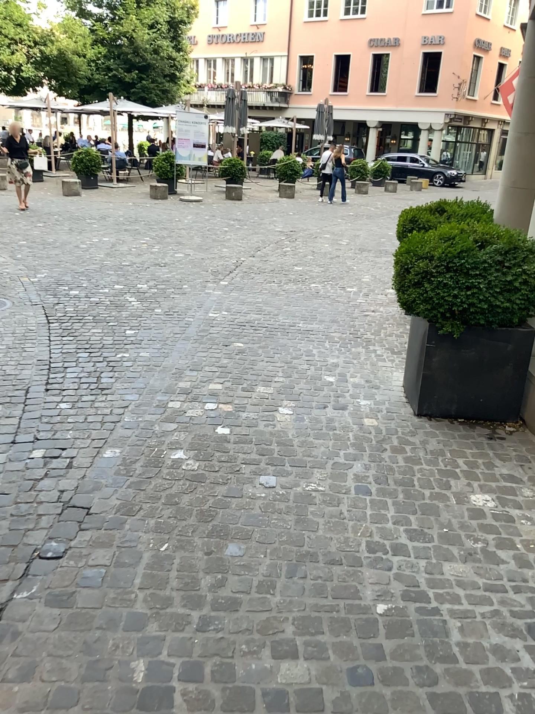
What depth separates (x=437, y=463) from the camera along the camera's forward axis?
3.06 metres

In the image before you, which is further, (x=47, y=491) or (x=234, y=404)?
(x=234, y=404)

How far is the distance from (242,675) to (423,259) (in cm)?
249

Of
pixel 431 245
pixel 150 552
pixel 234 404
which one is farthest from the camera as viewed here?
pixel 234 404

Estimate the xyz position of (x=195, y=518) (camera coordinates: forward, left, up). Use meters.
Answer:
(2.52, 0.30, -0.72)

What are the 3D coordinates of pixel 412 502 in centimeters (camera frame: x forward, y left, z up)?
(270, -66, -69)

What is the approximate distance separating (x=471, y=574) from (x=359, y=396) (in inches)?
70.3

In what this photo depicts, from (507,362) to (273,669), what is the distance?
2.39 m

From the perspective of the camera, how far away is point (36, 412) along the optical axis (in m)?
3.50

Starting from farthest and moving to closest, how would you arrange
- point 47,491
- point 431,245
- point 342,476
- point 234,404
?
point 234,404 → point 431,245 → point 342,476 → point 47,491

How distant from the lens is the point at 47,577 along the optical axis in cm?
215

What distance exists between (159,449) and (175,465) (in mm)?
205

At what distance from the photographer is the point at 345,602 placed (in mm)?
2062

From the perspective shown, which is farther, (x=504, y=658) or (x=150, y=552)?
(x=150, y=552)

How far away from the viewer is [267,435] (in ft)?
10.9

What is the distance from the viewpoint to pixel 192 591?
6.87 ft

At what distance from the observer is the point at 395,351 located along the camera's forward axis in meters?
4.80

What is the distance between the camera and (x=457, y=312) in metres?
3.37

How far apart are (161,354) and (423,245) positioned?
7.01 ft

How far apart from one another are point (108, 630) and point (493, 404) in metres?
2.56

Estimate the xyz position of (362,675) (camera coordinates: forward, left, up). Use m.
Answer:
(1.77, -0.29, -0.97)

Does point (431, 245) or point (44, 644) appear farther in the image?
point (431, 245)

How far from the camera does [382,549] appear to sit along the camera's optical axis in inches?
92.7
